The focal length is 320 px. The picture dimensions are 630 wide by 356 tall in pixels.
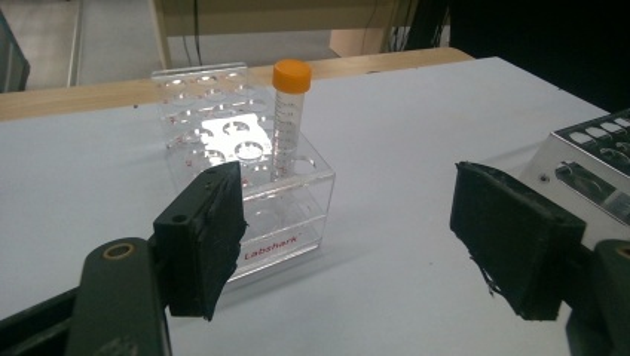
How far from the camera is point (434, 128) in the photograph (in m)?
0.38

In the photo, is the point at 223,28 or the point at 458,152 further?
the point at 223,28

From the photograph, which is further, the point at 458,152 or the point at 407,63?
the point at 407,63

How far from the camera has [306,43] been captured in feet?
7.78

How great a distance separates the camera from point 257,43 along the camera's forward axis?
2.27 metres

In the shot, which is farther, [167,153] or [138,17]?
[138,17]

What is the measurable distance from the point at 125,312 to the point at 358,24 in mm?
1824

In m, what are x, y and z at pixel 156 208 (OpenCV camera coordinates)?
(-0.121, 0.023, 0.247)

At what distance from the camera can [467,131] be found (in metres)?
0.38

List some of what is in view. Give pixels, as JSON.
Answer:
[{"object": "clear plastic rack", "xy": [223, 134]}]

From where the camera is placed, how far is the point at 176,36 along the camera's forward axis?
53.90 inches

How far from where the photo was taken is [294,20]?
1.53m

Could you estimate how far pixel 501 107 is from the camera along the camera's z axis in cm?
43.6

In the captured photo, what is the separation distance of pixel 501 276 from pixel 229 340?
156 mm

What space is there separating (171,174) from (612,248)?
0.28m

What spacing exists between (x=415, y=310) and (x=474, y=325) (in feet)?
0.13

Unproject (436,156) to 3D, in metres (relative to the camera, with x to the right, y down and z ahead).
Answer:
(0.127, -0.023, 0.337)

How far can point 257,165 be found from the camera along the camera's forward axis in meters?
0.19
